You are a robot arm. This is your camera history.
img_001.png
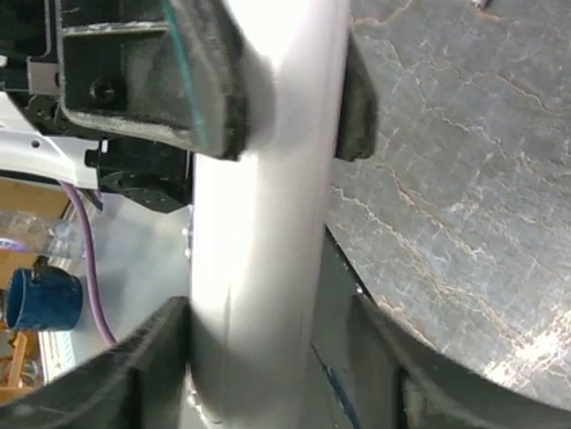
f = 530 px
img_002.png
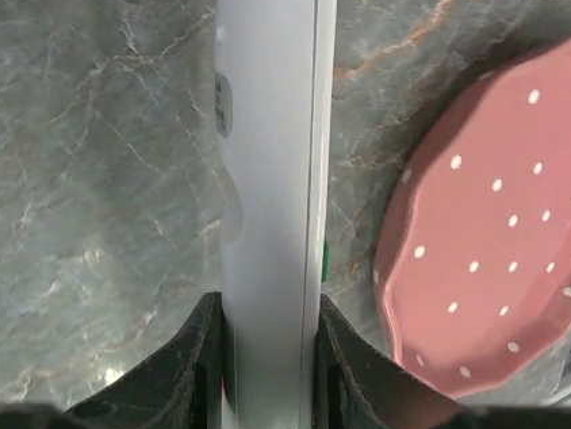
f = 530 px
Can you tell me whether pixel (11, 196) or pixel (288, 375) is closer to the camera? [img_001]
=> pixel (288, 375)
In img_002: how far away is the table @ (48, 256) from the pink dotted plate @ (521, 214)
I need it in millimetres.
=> 232
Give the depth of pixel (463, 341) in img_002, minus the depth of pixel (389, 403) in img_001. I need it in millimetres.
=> 206
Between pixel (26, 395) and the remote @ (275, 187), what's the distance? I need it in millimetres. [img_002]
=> 139
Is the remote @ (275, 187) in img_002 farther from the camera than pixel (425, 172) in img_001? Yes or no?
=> No.
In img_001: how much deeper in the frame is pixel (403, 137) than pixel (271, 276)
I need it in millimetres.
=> 263
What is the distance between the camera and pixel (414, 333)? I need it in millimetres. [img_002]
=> 263
